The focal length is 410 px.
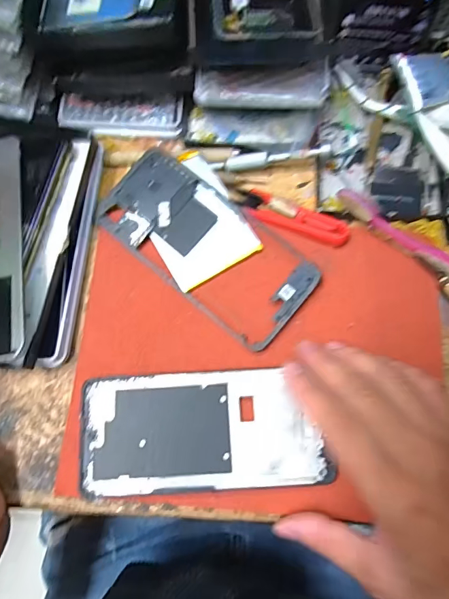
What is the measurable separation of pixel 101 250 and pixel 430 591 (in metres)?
0.287

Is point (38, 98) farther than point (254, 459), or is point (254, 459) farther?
point (38, 98)

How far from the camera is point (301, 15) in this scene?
0.270m

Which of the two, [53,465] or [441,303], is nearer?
[53,465]

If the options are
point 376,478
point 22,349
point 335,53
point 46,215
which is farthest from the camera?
point 335,53

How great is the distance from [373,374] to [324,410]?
0.142ft

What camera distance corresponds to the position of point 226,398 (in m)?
0.273

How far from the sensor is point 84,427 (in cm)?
26.8

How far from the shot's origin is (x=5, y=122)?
1.005 feet

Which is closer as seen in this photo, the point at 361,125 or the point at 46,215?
the point at 46,215

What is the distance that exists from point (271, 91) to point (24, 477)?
31.6 cm

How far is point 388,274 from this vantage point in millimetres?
295

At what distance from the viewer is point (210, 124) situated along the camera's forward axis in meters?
0.336

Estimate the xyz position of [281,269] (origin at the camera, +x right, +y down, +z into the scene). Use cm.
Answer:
(4.2, -2.2, 30.0)

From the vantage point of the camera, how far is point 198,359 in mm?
285

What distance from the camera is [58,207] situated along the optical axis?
29.9cm

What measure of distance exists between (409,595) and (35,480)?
0.230 metres

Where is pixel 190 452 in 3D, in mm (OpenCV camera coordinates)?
(-22, 100, 265)

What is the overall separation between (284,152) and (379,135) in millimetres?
84

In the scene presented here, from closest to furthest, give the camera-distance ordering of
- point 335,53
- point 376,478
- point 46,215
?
point 376,478 → point 46,215 → point 335,53

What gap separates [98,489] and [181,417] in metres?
0.067

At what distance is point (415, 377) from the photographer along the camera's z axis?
0.826 feet

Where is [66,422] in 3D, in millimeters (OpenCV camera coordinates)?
(-109, 84, 279)
